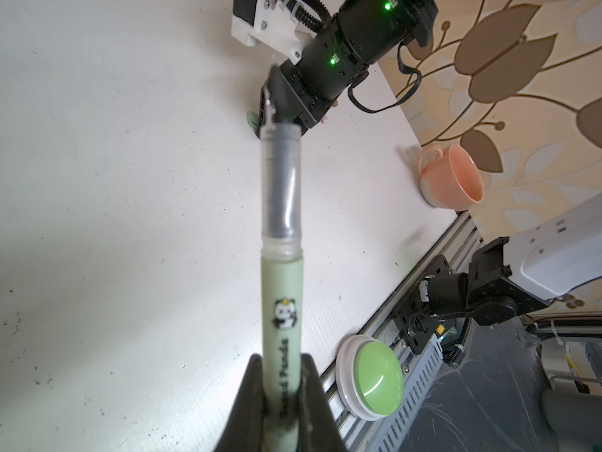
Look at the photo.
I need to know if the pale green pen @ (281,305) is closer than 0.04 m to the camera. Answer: nope
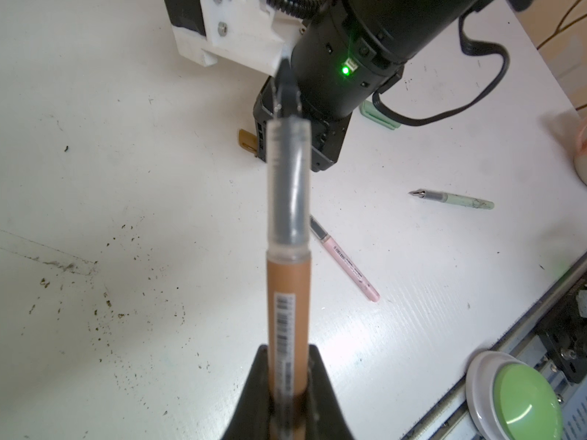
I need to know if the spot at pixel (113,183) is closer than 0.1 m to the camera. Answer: nope
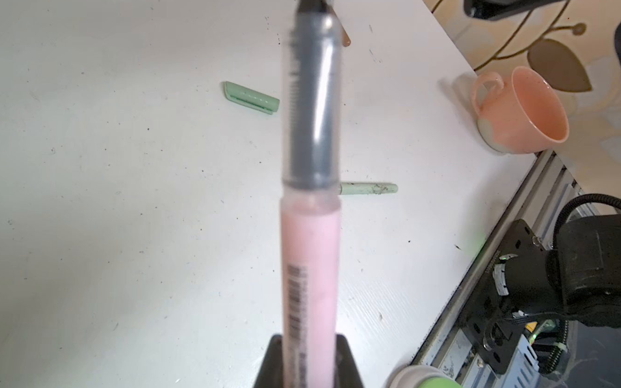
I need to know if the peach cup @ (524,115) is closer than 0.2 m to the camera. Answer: nope
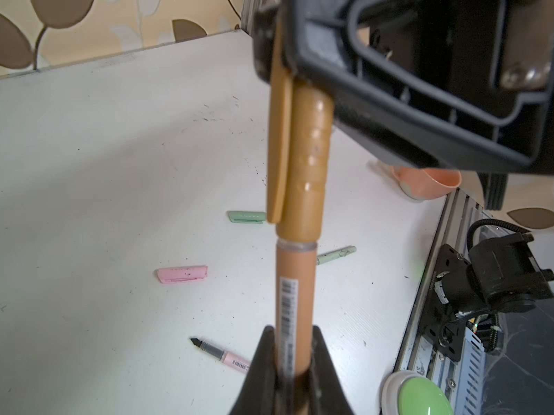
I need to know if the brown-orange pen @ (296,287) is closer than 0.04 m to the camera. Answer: nope
